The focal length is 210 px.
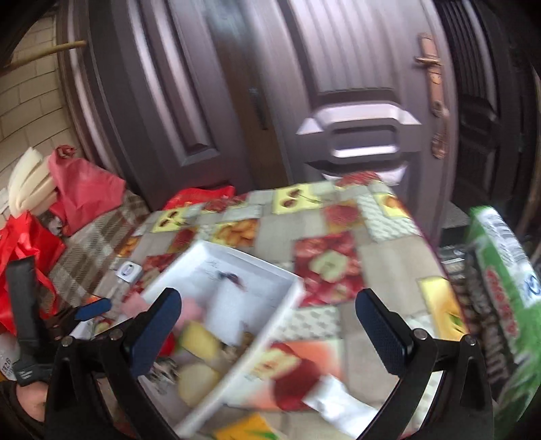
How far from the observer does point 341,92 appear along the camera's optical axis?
0.598 meters

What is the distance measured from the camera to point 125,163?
69.5 cm

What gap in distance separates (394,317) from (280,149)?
64.9cm

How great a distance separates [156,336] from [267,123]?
2.122 ft

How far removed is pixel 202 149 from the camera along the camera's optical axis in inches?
32.32

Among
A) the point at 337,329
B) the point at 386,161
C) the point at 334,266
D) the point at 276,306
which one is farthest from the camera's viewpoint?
the point at 386,161

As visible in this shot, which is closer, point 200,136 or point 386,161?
point 386,161

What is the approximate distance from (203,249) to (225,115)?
54.5 centimetres

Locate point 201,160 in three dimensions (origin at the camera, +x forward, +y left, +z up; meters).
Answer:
(0.851, 0.298, 0.299)

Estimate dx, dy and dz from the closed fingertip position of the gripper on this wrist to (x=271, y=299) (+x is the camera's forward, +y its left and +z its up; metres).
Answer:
(0.198, -0.003, -0.080)

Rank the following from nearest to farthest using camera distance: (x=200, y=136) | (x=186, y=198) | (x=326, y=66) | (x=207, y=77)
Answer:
1. (x=326, y=66)
2. (x=207, y=77)
3. (x=200, y=136)
4. (x=186, y=198)

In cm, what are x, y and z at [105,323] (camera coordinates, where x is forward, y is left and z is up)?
(34.4, 39.1, -22.6)

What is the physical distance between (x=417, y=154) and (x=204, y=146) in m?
0.908

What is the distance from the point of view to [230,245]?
46.8 cm

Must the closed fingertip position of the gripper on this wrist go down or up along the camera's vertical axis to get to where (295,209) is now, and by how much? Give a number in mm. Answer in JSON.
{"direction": "up", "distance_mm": 85}

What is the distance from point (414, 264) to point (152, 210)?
0.949 m

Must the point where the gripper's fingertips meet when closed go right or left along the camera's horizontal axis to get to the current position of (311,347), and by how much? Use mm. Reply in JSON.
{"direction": "right", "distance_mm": 58}

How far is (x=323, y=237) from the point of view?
1.346 feet

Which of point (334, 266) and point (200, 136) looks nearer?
point (334, 266)

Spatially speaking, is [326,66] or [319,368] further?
[326,66]

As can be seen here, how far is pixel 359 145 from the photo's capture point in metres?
0.707

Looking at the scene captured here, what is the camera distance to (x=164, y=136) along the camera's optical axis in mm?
792

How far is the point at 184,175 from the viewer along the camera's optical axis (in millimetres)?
905

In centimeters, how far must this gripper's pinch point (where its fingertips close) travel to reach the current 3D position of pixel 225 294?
16.9

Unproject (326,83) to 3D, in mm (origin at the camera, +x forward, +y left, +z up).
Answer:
(585, -203, 514)

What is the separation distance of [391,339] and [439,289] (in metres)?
0.263

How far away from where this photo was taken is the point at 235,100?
1.836ft
